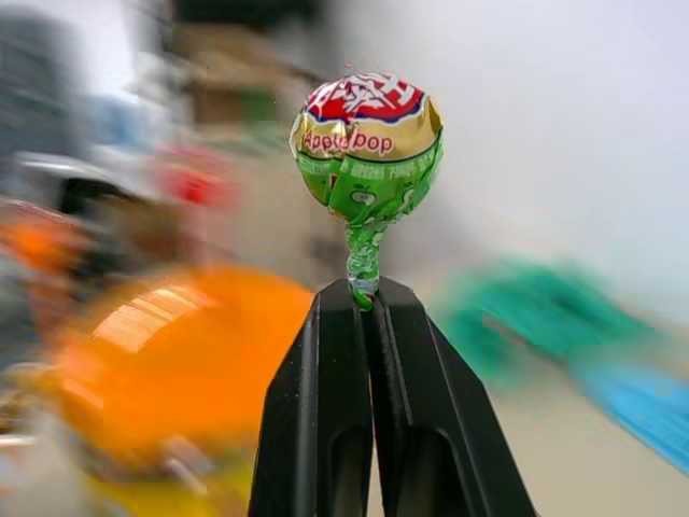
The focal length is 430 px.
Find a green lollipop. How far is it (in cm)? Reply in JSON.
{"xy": [366, 136], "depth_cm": 7.8}
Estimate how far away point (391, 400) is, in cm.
6.2
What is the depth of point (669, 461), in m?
0.364
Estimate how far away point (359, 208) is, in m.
0.081
